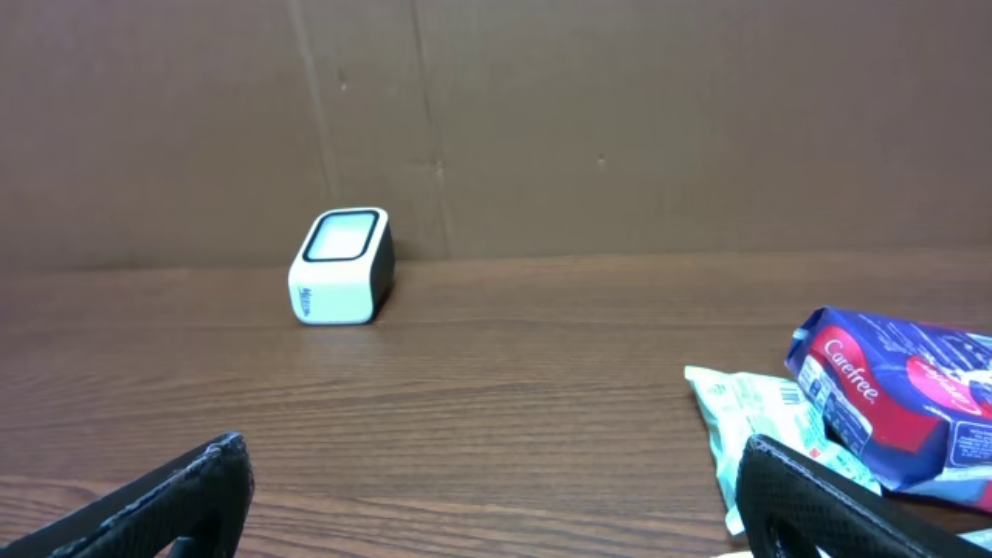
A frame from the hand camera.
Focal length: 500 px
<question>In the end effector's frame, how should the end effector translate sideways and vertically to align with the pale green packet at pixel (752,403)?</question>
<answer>To center the pale green packet at pixel (752,403) on the tool axis, the gripper moves 6.6in right and 5.4in down.</answer>
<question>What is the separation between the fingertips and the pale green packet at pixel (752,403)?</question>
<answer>The Euclidean distance from the gripper fingertips to the pale green packet at pixel (752,403) is 11.4in.</answer>
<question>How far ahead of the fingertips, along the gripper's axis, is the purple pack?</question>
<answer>Along where the gripper points, the separation between its tips and the purple pack is 5.8in.</answer>
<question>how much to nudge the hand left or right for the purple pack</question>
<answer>The lateral shift required before the jaws line up with the purple pack is 8.3in right.</answer>
